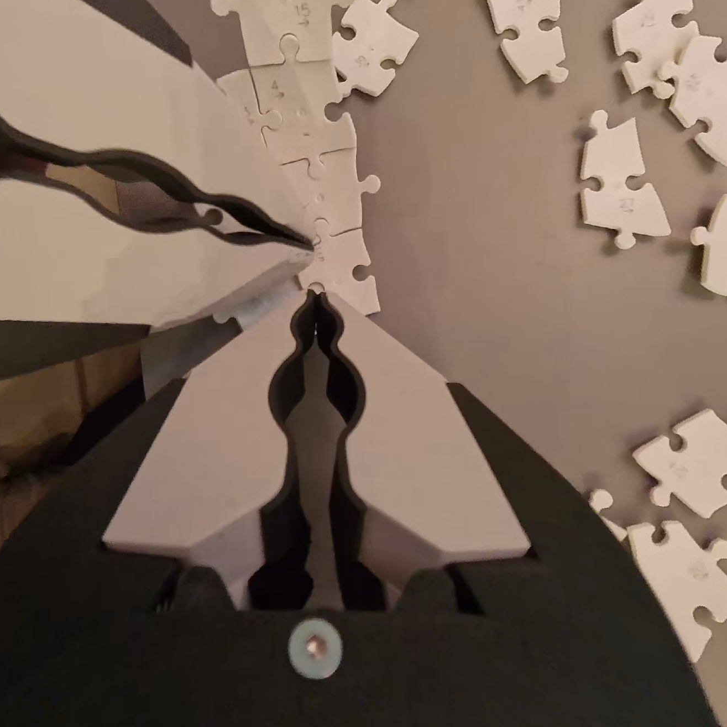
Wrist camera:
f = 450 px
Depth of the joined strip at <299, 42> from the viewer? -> approx. 4.6 inches
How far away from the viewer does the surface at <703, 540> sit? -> approx. 6.2 inches
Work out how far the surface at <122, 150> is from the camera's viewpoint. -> approx. 3.3 inches
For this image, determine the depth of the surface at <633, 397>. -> approx. 6.2 inches
